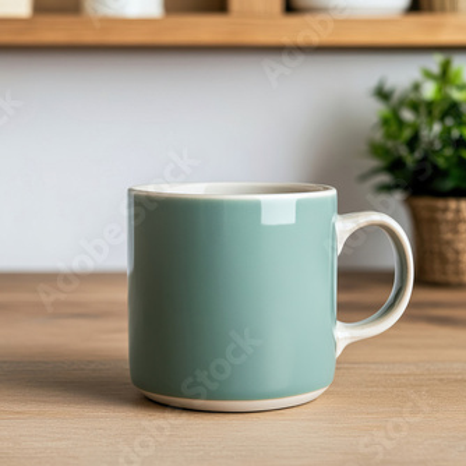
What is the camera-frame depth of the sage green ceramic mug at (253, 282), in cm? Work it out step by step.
Opposite edges: (127, 291), (412, 291)
Real span across the view ≈ 11.1 cm
Span in the image = 412 - 127 = 285 px
Focal length ≈ 1670 px
Distance = focal length × real span / span in the image = 1670 × 11.1 / 285 = 65.0 cm
